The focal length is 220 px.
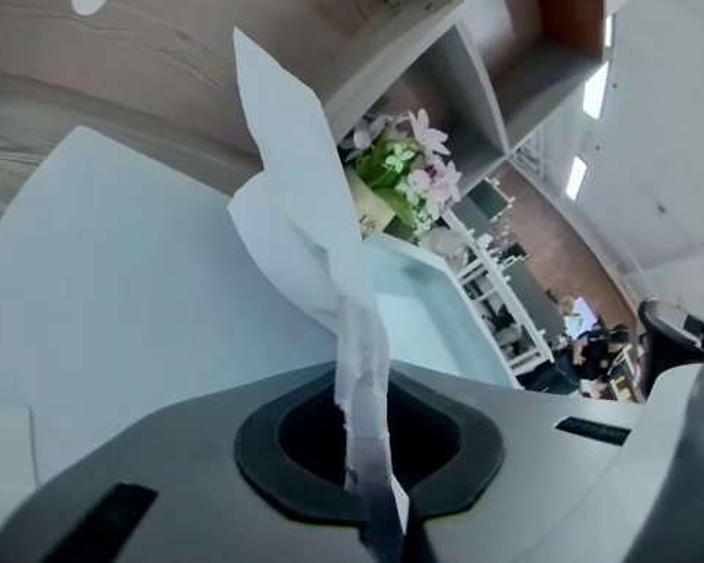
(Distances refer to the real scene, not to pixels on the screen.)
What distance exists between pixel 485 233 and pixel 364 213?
227.8cm

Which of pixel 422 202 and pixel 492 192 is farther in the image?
pixel 492 192

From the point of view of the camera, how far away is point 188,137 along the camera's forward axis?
19.7 cm

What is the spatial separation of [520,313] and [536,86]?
213.6 centimetres

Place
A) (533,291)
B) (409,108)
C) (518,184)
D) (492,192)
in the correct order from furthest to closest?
(518,184), (492,192), (533,291), (409,108)

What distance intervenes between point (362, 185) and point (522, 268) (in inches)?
87.22

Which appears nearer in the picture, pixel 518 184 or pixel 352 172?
pixel 352 172

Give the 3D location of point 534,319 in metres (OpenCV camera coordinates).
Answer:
(1.707, 0.402, 1.733)

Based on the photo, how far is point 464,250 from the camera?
2.722 meters

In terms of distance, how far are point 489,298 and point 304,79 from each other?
4673mm

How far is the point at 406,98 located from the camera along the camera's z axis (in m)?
0.268

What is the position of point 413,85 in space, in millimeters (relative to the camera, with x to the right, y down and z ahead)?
(95, -296, 251)

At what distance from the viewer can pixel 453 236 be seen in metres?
2.665

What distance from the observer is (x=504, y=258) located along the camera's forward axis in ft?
6.712

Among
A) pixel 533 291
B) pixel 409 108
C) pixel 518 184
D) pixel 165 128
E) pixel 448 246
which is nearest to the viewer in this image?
pixel 165 128

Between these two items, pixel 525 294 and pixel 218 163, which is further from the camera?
pixel 525 294

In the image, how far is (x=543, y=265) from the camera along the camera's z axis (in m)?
3.634

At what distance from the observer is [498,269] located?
197.7cm

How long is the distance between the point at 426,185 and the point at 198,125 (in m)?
0.307

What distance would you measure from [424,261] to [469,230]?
223.6cm

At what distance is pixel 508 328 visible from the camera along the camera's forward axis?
89.38 inches

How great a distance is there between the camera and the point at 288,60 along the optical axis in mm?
180

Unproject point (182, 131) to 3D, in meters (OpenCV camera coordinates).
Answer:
(-0.210, -0.177, 0.194)
